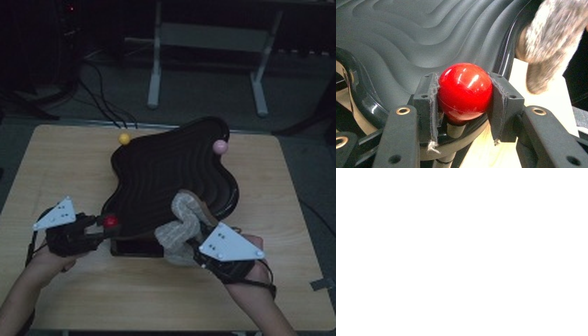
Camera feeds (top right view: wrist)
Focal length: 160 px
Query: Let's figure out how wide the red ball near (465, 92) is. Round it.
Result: It's about 3 cm across.
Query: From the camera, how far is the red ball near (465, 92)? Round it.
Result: Close to 8 cm.
